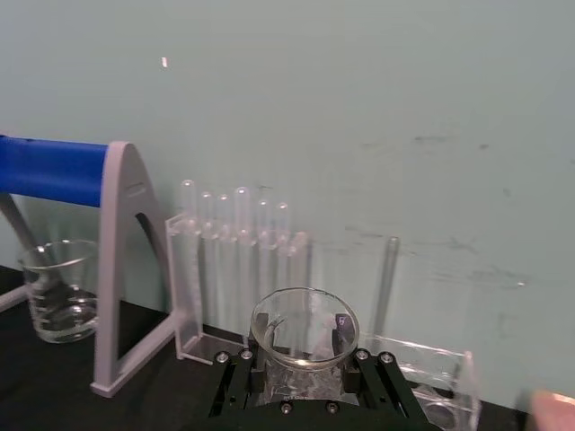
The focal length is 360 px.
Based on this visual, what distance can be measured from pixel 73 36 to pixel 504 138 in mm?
519

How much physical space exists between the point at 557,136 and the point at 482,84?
7.7 cm

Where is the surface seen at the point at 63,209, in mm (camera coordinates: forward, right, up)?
(573, -362, 10)

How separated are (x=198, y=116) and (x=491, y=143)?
31.4cm

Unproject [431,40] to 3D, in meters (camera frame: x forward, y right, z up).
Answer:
(0.312, 0.130, 0.156)

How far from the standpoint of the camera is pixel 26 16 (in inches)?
18.70

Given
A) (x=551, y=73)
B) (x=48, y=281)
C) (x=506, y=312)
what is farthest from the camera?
(x=48, y=281)

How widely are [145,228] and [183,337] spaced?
14.8 centimetres

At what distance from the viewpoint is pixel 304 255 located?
400mm

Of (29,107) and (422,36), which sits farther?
(29,107)

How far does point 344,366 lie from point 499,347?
321 mm

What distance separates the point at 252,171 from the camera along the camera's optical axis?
0.417 meters

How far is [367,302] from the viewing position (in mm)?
414

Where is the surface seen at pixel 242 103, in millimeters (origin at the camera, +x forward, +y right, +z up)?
(397, -48, 126)

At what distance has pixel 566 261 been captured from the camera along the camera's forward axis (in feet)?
1.065

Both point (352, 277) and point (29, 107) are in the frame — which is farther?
point (29, 107)

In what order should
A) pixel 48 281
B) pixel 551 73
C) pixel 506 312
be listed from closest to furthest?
1. pixel 551 73
2. pixel 506 312
3. pixel 48 281

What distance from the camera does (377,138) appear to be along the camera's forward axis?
354 millimetres

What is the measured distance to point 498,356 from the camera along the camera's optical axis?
37.6 centimetres

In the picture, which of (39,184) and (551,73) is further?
(39,184)

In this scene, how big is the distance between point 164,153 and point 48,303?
24.2 cm

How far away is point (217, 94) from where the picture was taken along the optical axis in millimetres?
404

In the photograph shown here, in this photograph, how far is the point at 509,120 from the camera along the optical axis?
1.010 feet
